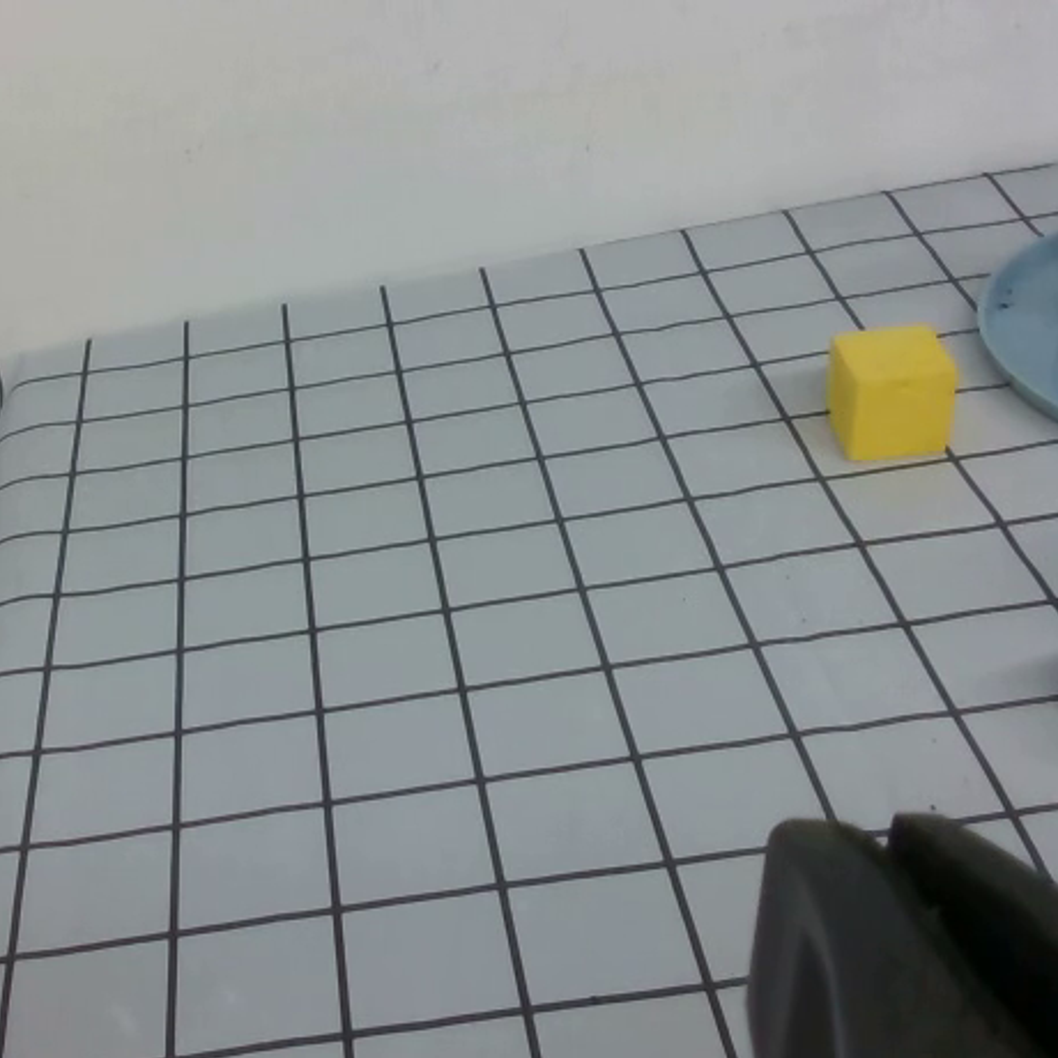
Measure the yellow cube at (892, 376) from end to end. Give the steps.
True size ≈ 4.8 cm
Endpoints: (892, 330), (892, 456)
Apparent size = 456 − 330 = 126 px
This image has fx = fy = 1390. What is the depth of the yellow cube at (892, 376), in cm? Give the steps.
Depth = focal length × true size ÷ apparent size = 1390 × 4.8 ÷ 126 = 53.0 cm
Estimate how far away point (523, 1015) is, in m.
0.384
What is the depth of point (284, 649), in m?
0.512
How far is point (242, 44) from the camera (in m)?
0.623
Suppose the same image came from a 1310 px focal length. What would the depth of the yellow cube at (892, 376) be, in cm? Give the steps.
Depth = focal length × true size ÷ apparent size = 1310 × 4.8 ÷ 126 = 49.9 cm
